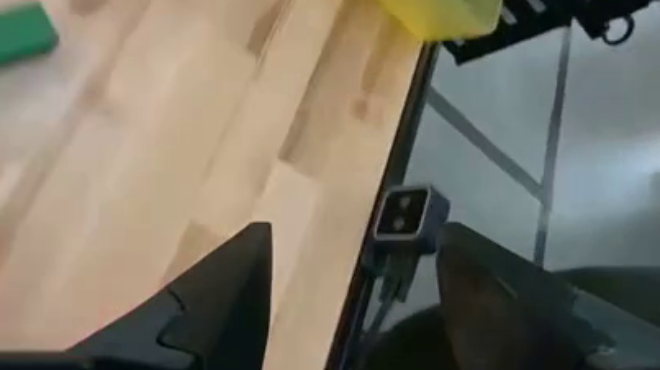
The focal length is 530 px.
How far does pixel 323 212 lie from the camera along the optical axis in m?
0.395

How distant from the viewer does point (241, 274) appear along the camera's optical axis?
8.1cm

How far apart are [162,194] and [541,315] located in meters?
0.280

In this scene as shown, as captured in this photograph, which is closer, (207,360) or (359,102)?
(207,360)

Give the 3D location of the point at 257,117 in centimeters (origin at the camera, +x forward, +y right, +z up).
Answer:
(36.9, -5.1, 4.8)

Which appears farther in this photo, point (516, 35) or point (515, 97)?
point (515, 97)

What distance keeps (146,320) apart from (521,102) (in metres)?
2.516

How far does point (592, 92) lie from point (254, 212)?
292.4 cm

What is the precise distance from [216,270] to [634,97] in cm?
365.4

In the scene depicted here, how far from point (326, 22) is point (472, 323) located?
0.368 m

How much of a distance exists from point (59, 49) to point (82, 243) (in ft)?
0.360

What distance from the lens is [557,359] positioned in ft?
0.218

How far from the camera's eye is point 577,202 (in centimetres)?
257.8

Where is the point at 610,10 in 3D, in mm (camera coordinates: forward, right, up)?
(700, 371, 232)

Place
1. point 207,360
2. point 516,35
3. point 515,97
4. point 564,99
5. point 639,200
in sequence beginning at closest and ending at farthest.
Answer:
point 207,360
point 516,35
point 515,97
point 564,99
point 639,200

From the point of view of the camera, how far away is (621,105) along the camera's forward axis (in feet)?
10.029

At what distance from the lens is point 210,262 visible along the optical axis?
86 mm

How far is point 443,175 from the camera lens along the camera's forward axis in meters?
1.978

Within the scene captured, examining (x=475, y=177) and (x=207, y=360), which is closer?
(x=207, y=360)

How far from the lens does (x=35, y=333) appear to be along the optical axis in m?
0.266

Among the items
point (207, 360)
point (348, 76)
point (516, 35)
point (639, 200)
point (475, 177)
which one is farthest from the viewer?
point (639, 200)

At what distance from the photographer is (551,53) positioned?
262.9 cm

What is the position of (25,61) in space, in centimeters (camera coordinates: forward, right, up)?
(27.7, -16.6, 6.7)
